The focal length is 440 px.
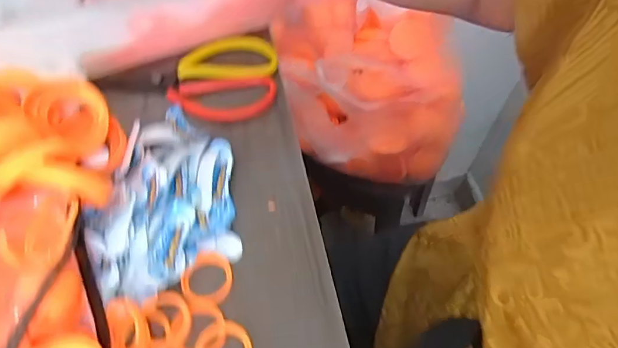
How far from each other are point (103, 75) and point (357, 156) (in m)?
0.326

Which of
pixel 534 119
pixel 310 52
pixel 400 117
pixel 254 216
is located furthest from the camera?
pixel 310 52

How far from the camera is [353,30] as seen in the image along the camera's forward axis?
0.668m

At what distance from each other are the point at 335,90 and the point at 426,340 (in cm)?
37.5

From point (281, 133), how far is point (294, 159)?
0.090 feet

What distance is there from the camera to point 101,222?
30.7cm

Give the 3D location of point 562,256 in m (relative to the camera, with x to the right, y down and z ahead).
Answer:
(0.104, 0.034, 0.180)

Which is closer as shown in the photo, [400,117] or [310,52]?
[400,117]

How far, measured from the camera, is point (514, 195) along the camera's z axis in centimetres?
21.2

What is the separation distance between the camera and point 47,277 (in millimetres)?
249

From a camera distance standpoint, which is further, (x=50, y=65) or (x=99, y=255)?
(x=50, y=65)

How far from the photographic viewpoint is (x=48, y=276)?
9.87 inches

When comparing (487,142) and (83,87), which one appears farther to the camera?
(487,142)

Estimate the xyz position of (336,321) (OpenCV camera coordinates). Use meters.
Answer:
(0.018, 0.101, 0.297)

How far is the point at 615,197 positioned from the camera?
0.533 feet

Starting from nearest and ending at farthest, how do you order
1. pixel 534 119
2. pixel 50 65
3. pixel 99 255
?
pixel 534 119, pixel 99 255, pixel 50 65

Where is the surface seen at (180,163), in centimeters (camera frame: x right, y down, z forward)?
(-9.8, -0.8, 33.6)

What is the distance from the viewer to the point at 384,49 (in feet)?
2.165

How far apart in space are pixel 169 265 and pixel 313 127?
0.349 m

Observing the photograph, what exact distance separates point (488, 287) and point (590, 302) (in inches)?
2.01

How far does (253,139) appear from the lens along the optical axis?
35.6 cm

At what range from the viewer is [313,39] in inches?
26.15

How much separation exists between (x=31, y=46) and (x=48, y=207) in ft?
0.470
